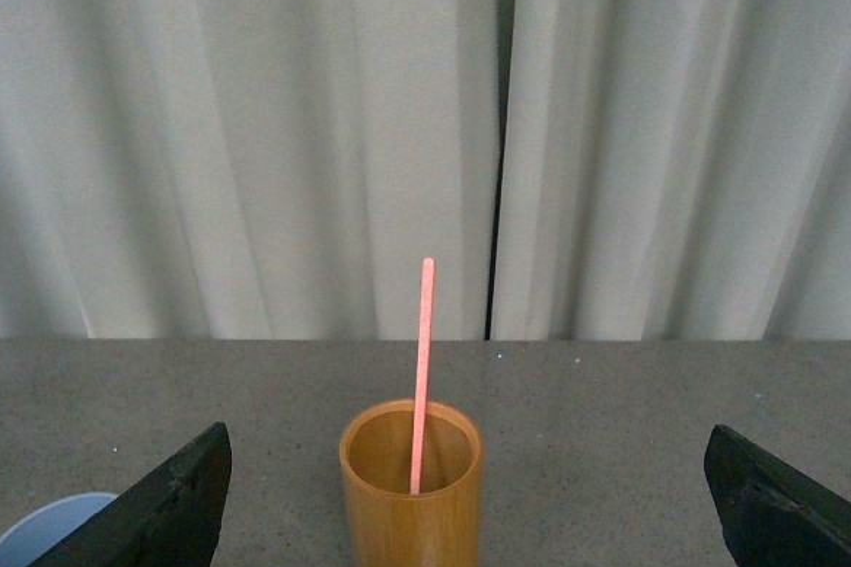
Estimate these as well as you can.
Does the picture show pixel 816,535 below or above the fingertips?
Below.

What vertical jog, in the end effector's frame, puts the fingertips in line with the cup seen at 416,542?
7.5 inches down.

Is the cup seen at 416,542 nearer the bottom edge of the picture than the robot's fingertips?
Yep.

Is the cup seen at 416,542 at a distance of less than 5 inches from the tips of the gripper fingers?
Nope.

